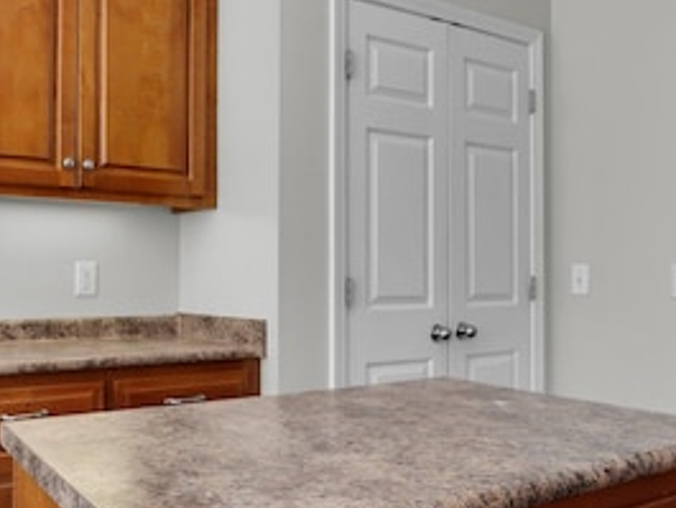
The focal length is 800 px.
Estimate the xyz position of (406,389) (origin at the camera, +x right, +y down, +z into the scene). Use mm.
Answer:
(133, 268, 1577)

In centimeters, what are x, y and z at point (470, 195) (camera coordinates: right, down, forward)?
(51, -23, 313)

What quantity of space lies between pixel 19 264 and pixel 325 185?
109 centimetres

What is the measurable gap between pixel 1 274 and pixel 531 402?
1.95 metres

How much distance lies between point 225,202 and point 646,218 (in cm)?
160

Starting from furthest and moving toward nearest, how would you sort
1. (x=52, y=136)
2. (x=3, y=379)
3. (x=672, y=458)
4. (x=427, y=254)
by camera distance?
(x=427, y=254), (x=52, y=136), (x=3, y=379), (x=672, y=458)

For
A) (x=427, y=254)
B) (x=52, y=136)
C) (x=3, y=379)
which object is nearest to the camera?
(x=3, y=379)

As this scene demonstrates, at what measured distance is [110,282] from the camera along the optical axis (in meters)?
2.91

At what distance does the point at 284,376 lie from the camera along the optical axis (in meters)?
2.58

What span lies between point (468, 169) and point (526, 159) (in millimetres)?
366

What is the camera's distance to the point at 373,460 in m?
1.00

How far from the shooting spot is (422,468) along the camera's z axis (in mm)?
961

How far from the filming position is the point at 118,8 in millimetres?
2616

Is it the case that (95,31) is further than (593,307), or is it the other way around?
(593,307)

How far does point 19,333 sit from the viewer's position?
267 centimetres

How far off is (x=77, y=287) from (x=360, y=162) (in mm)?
1109

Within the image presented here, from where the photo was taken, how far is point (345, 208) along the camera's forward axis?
2733 mm

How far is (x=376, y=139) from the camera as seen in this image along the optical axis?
9.31 feet

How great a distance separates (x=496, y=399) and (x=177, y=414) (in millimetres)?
576

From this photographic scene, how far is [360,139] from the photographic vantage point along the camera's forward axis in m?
2.79

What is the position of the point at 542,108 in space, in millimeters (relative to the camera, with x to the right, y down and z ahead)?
(852, -610, 3408)

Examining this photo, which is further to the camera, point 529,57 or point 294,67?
point 529,57

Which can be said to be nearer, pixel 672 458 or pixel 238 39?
pixel 672 458
